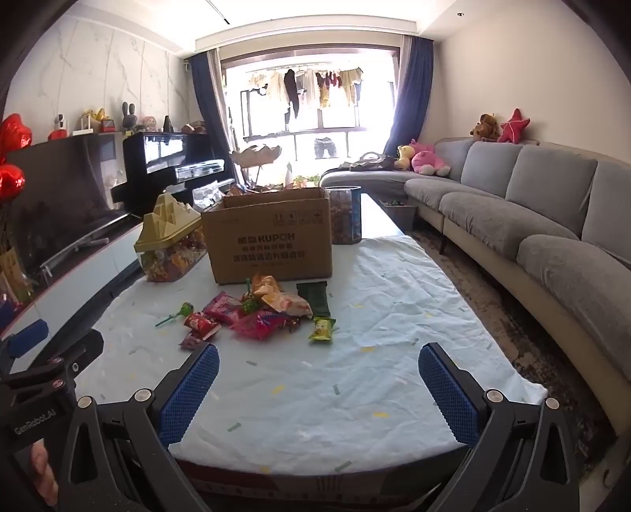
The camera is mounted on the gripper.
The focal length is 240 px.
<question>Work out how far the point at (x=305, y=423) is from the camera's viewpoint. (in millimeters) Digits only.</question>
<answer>202</answer>
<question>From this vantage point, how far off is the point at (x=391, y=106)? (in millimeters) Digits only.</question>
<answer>3011</answer>
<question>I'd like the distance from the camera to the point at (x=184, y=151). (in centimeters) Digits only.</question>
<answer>207.0</answer>
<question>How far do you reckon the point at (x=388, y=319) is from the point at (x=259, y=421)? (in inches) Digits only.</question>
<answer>8.7</answer>
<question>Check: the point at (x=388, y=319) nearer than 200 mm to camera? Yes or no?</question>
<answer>no</answer>
